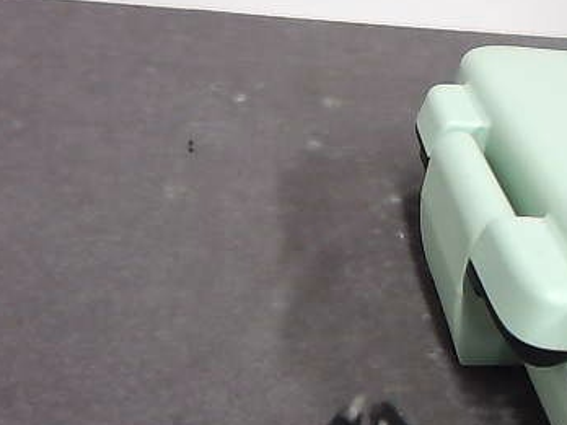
Give the depth of the surface at (457, 194) relative to the camera. Answer in mm. Answer in a sentence. -> That's 289 mm.
Tell me the distance from the viewpoint to the surface at (240, 132). Answer in mm. Tell me briefly. -> 481 mm from the camera.
What's the distance to the surface at (536, 28) from the camera position? Answer in mm. Answer in a sentence. -> The depth is 717 mm.
How distant is the surface at (457, 194) from the surface at (240, 132)? Answer in mm. Tell me briefly. -> Best guess: 219 mm.
Check which of the surface at (57, 62) and the surface at (294, 132) is farther from the camera. Answer in a sentence. -> I think the surface at (57, 62).
The surface at (199, 17) is further than the surface at (378, 93) by how much? Answer in mm. Tell me briefly. -> Just about 128 mm.
